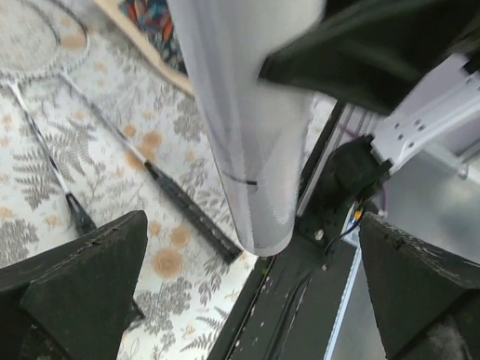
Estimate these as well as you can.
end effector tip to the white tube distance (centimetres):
8
